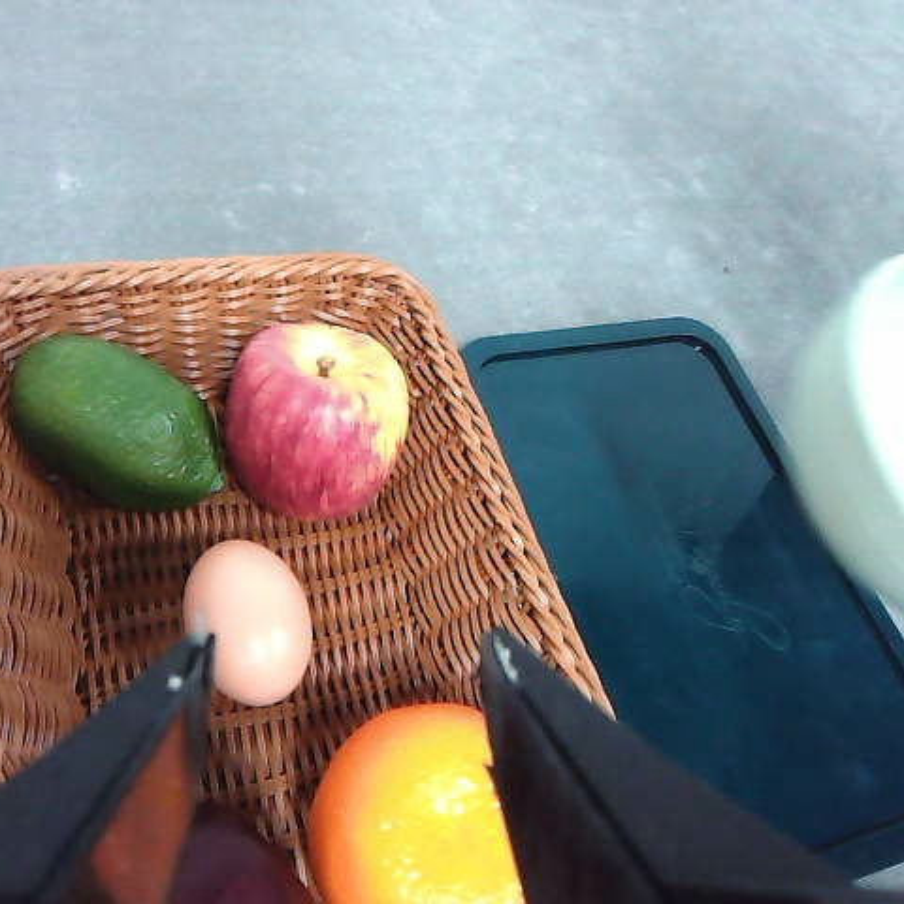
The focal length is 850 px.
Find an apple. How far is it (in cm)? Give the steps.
Location: (319, 417)
Edges: (291, 517), (338, 327)
Apparent size = √((338 - 291)² + (517 - 327)²) = 196 px
Physical size ≈ 7.6 cm
Distance = focal length × physical size / apparent size = 850 × 7.6 / 196 = 33.0 cm
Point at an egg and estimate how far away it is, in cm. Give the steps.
Location: (247, 622)
Edges: (211, 549), (289, 691)
Apparent size = √((289 - 211)² + (691 - 549)²) = 162 px
Physical size ≈ 5.6 cm
Distance = focal length × physical size / apparent size = 850 × 5.6 / 162 = 29.4 cm
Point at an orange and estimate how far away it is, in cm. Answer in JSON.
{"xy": [411, 812], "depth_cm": 24.7}
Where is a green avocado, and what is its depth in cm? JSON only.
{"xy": [113, 420], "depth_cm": 30.3}
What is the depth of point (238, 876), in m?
0.229
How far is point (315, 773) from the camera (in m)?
0.305
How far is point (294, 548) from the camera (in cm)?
34.8
